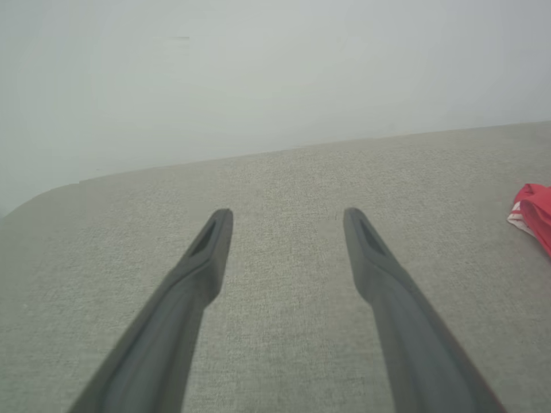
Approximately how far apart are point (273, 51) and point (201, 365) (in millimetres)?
514

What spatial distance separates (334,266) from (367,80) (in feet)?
1.512

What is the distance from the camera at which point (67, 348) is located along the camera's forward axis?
0.659 feet

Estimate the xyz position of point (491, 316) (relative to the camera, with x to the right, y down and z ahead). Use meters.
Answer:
(0.136, 0.070, 0.164)

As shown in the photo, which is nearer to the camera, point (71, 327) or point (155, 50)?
point (71, 327)

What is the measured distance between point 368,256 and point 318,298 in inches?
4.97

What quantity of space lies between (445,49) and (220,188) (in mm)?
510

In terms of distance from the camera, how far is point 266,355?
17.3cm

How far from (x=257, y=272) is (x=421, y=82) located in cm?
53.6

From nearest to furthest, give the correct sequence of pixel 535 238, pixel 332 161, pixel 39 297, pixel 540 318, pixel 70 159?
pixel 540 318 < pixel 535 238 < pixel 39 297 < pixel 332 161 < pixel 70 159

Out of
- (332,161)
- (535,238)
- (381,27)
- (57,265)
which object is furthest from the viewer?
(381,27)

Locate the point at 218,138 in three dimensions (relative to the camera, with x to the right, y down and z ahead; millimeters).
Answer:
(-121, -148, 611)

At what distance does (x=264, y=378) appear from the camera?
16.5cm

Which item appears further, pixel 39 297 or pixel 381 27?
pixel 381 27

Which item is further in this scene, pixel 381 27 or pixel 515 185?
pixel 381 27

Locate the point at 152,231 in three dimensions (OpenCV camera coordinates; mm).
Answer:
(-123, 25, 294)

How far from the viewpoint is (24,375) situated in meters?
0.190

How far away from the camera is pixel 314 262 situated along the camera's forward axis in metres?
0.222

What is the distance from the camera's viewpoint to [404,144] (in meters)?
0.375

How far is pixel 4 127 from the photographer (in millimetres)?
606

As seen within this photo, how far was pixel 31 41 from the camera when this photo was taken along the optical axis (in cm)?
50.8

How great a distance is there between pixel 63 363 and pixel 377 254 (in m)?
0.223

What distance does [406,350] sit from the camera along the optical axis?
0.059 m
